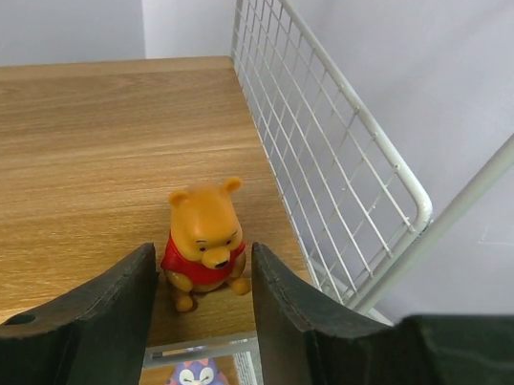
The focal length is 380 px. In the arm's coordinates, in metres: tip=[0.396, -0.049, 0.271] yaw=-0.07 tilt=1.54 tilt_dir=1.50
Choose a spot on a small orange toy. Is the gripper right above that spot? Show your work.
Small orange toy: at (204, 258)
Where the gripper would land: (202, 252)
Error right in the picture ≈ 0.001 m
Error up in the picture ≈ -0.016 m
Picture right, in the arm's axes = (cos(yaw), sin(yaw)) = (cos(-0.07), sin(-0.07)) = (0.998, -0.070)
Picture up, in the arm's axes = (-sin(yaw), cos(yaw)) = (0.070, 0.998)
Move = error right × picture right + error up × picture up = 0.001 × (0.998, -0.070) + (-0.016) × (0.070, 0.998) = (0.000, -0.016) m
Goal = tip + move = (0.396, -0.049) + (0.000, -0.016) = (0.396, -0.065) m
Distance to move = √(0.000² + (-0.016)²) = 0.016 m
Lined up (within 0.02 m)? 0.016 < 0.02, so yes
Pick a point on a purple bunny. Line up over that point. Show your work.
Purple bunny: at (196, 379)
Where the gripper would land: (202, 252)
Error right in the picture ≈ -0.004 m
Error up in the picture ≈ 0.001 m
Picture right, in the arm's axes = (cos(yaw), sin(yaw)) = (cos(-0.07), sin(-0.07)) = (0.998, -0.070)
Picture up, in the arm's axes = (-sin(yaw), cos(yaw)) = (0.070, 0.998)
Move = error right × picture right + error up × picture up = -0.004 × (0.998, -0.070) + 0.001 × (0.070, 0.998) = (-0.004, 0.001) m
Goal = tip + move = (0.396, -0.049) + (-0.004, 0.001) = (0.392, -0.048) m
Distance to move = √((-0.004)² + 0.001²) = 0.004 m
Lined up before moving (within 0.02 m)? 0.004 < 0.02, so yes
